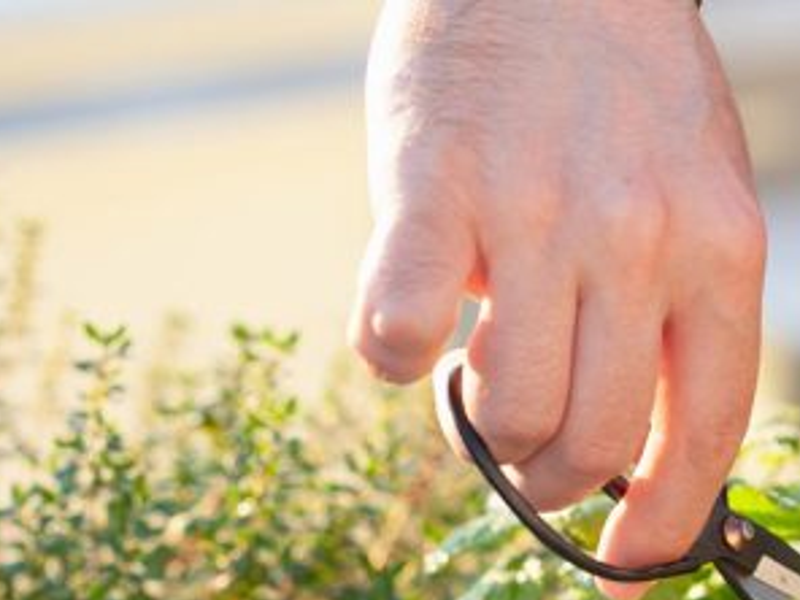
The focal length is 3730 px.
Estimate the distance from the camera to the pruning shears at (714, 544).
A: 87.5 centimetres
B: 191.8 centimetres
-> A
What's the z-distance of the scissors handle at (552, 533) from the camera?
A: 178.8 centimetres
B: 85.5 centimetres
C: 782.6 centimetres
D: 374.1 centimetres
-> B
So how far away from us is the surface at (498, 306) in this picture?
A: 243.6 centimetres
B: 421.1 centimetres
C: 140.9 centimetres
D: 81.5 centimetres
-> D
